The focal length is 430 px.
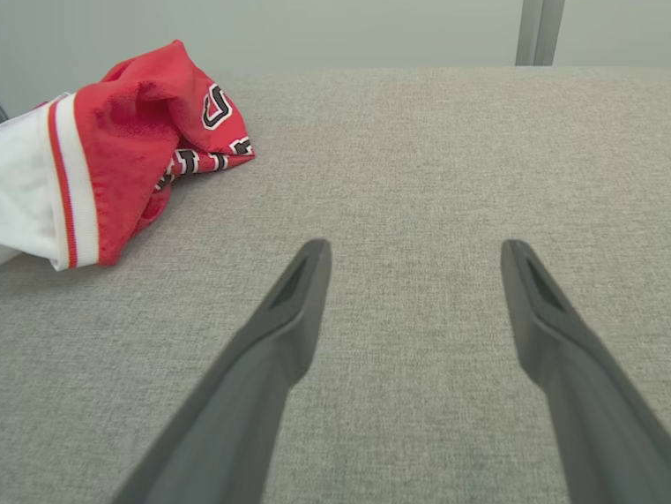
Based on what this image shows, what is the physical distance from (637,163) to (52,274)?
339 mm

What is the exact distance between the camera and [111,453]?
0.17 m

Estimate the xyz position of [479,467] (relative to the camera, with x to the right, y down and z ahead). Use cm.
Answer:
(5.1, 7.6, 14.9)

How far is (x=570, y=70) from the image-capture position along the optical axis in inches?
14.70

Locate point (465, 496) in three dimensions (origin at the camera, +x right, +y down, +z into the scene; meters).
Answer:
(0.044, 0.083, 0.145)

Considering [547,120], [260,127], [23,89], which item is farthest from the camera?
[23,89]

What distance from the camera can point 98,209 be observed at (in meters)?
0.23

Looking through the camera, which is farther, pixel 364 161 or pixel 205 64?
pixel 205 64

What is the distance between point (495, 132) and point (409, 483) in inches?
9.00

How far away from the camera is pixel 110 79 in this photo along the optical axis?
0.896ft

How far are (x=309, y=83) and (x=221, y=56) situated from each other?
17.19 inches

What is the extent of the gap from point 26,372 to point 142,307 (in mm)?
51

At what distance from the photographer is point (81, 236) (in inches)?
8.84

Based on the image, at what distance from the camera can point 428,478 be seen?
151 millimetres

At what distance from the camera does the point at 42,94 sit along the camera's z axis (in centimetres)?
85.1

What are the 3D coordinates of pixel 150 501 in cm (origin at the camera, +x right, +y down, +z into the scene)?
(-2.3, 3.1, 5.9)

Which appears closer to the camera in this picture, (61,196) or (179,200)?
(61,196)

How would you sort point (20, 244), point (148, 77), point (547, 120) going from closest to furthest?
point (20, 244)
point (148, 77)
point (547, 120)

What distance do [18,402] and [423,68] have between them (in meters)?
0.38

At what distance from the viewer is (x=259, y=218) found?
0.25 m

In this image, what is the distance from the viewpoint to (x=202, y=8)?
707 mm

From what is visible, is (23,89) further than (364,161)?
Yes

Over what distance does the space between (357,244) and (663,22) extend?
2.451 feet
